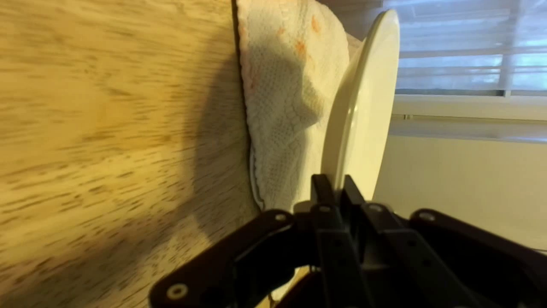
Looking at this photo, what's the depth of the point at <359, 286>?
Depth: 3.0 in.
I'm wondering how far the point at <359, 286> is from the point at <377, 220>.
Best guess: 1.8 in.
quick check: the point at <509, 92> or the point at <325, 209> closer to cam?
The closer one is the point at <325, 209>.
Can you tell how far the point at <27, 116> is from the camera?
That's 4.1 in.
Distance between the point at <303, 75> and the point at <325, 209> please
I get 7.4 in.
Pick the nearer of the point at <303, 75> and the point at <377, 220>.
It looks like the point at <377, 220> is nearer.
